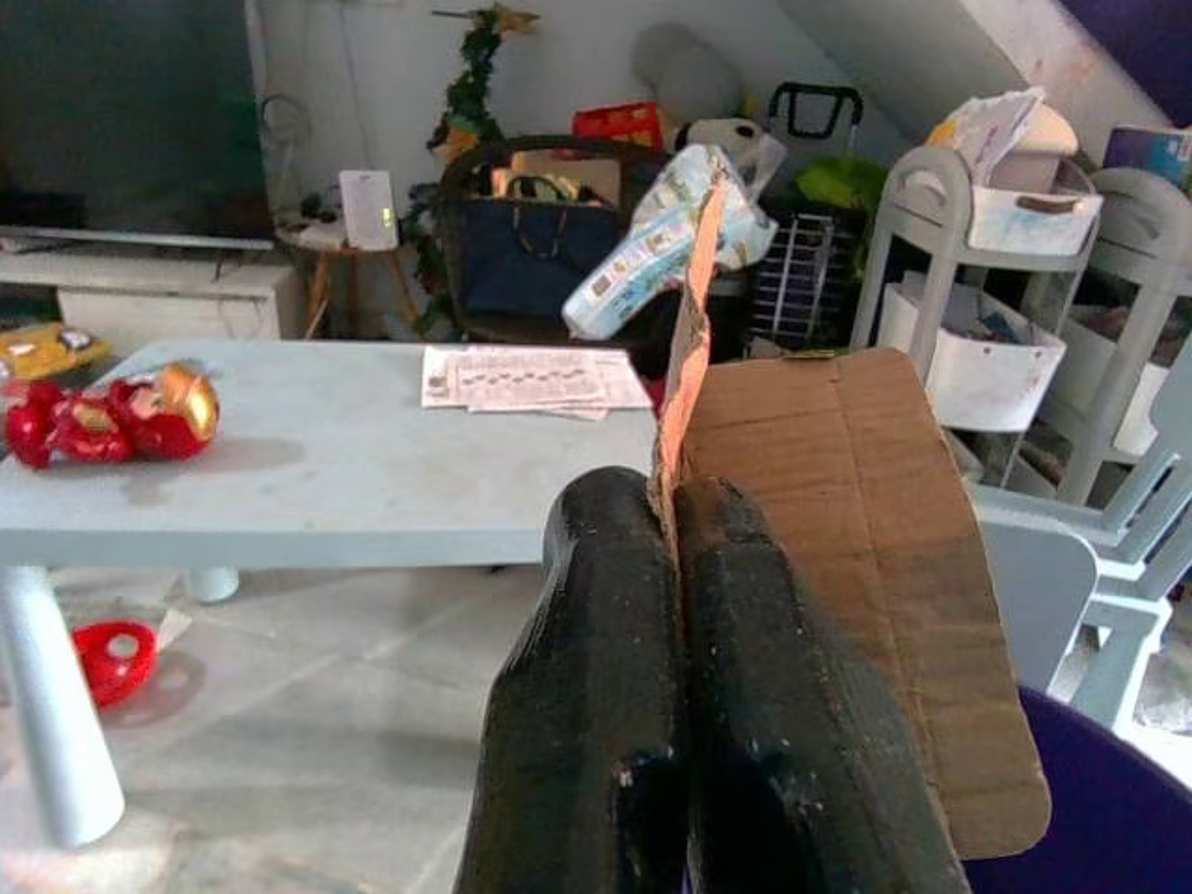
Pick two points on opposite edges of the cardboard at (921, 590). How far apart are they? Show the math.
Physical size ≈ 8.8 cm
Opposite edges: (757, 362), (1035, 748)
Apparent size = √((1035 − 757)² + (748 − 362)²) = 476 px
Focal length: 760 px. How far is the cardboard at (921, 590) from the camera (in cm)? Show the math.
Distance = focal length × physical size / apparent size = 760 × 8.8 / 476 = 14.1 cm
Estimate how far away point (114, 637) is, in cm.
115.1
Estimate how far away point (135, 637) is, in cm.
117.0
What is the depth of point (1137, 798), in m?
0.410
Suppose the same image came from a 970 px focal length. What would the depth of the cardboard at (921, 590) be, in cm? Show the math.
Distance = focal length × physical size / apparent size = 970 × 8.8 / 476 = 17.9 cm
